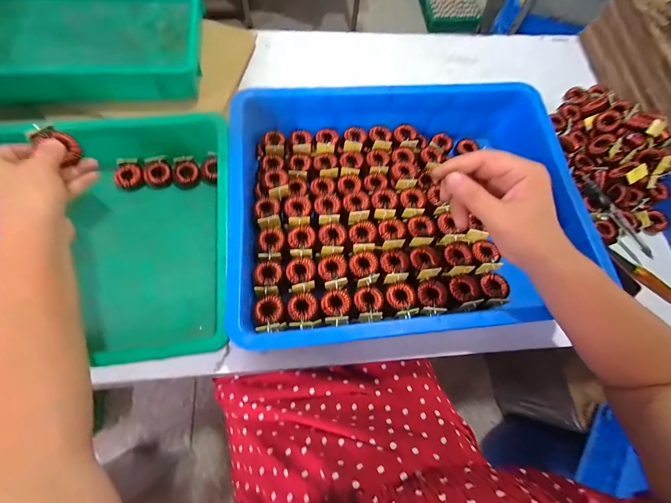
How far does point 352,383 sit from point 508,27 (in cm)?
127.8

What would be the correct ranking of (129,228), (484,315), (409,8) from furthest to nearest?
1. (409,8)
2. (129,228)
3. (484,315)

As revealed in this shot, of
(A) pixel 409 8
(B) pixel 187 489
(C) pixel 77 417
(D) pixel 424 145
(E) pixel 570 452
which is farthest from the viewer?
(A) pixel 409 8

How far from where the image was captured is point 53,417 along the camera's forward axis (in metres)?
0.19

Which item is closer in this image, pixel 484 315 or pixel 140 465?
pixel 484 315

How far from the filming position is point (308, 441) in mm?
389

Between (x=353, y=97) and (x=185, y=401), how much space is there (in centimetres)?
102.6

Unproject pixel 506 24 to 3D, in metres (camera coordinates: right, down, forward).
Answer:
(0.609, -0.809, 1.015)

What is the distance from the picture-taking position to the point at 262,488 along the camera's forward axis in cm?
38.1

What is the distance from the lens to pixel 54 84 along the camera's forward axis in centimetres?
39.0

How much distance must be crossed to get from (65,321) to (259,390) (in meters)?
0.30

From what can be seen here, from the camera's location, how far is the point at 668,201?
1.396 ft

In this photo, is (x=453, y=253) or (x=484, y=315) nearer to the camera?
(x=484, y=315)

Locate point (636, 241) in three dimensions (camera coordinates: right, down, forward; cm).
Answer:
(44.4, -1.5, 41.9)

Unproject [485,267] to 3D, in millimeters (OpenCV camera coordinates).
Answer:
(187, 20, 356)

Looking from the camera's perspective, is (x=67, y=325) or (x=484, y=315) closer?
(x=67, y=325)

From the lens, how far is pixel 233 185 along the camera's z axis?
33.5 centimetres

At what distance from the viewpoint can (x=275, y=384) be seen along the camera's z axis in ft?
1.50

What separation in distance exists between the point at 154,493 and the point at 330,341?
1.00 metres

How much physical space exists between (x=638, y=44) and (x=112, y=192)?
851 millimetres

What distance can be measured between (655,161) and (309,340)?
0.54 m

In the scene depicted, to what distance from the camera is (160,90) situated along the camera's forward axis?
430mm

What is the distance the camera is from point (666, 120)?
43.9 centimetres
